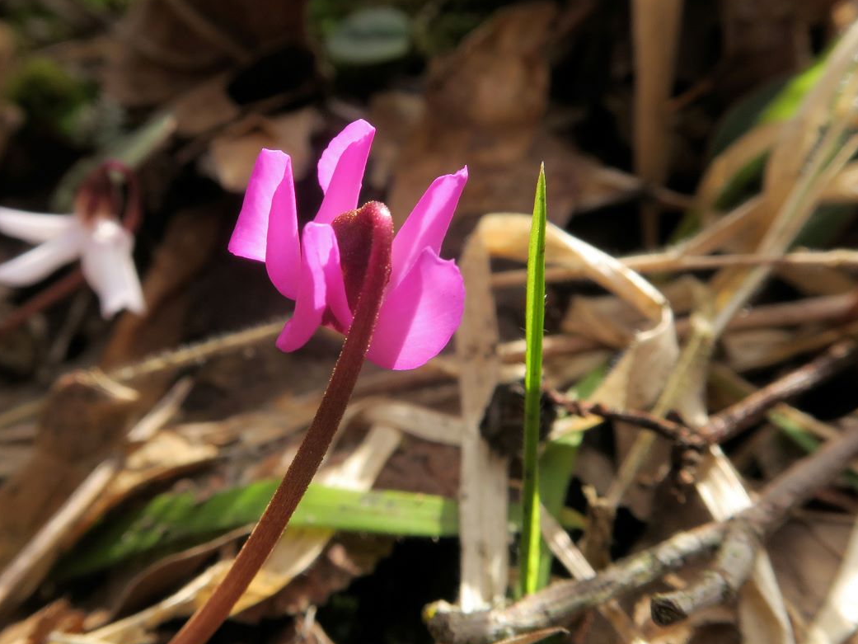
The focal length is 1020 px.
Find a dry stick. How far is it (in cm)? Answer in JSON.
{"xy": [717, 531], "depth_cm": 8.6}
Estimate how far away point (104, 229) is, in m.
0.131
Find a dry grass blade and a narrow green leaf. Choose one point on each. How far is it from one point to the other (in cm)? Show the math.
Dry grass blade: at (280, 557), depth ≈ 9.3 cm
Narrow green leaf: at (249, 506), depth ≈ 9.7 cm
Offset in the image plane ≈ 0.5 cm
Depth offset = 9.7 - 9.3 = 0.4 cm
Straight-line distance = √(offset in the image plane² + depth offset²) = √(0.5² + 0.4²) = 0.6 cm
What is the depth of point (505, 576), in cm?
8.8
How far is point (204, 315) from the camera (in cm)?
13.5
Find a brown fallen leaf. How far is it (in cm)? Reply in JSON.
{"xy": [21, 500], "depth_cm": 10.9}
